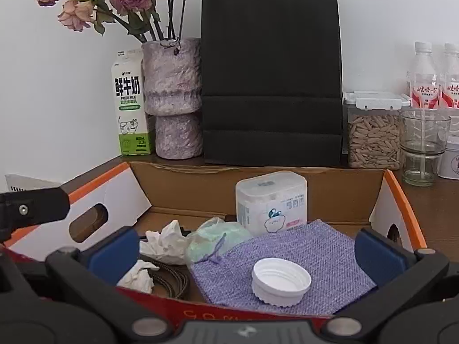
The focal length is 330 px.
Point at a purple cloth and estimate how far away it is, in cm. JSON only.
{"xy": [322, 250], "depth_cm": 26.6}
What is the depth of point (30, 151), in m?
0.98
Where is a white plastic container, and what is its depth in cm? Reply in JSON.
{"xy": [270, 202], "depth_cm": 28.1}
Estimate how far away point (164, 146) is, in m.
0.67
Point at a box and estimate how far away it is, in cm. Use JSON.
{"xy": [127, 74], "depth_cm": 65.8}
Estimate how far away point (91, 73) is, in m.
0.80
